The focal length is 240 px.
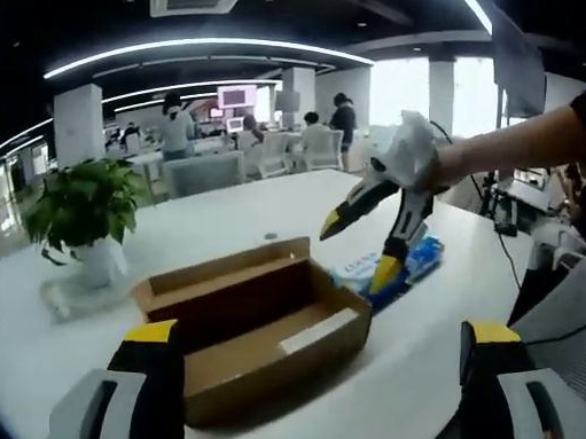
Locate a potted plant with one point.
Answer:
(85, 202)

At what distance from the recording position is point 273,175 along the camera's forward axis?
9.449 ft

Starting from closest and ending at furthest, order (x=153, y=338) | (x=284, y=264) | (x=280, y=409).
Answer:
(x=153, y=338) < (x=280, y=409) < (x=284, y=264)

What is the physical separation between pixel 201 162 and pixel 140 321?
928 millimetres

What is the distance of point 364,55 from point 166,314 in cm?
648.2

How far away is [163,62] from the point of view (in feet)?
12.83

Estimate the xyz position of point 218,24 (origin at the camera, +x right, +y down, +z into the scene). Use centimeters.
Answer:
(-139.9, -332.6, 304.2)

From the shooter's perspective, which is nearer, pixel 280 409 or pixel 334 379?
pixel 280 409

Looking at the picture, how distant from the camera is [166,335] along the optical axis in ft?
0.28

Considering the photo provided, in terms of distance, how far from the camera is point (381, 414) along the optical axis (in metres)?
0.22

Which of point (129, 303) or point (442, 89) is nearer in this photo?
point (129, 303)

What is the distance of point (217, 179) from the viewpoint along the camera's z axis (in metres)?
1.22

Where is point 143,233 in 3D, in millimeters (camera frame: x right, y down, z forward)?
(-525, 46, 735)

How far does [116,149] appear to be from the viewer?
4.05 m

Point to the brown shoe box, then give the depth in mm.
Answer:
(249, 324), 379 mm

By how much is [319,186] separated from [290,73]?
591.1 centimetres

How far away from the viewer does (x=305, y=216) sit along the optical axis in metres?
0.81

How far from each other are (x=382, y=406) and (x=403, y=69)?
20.044 feet

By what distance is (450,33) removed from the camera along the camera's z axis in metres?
2.58
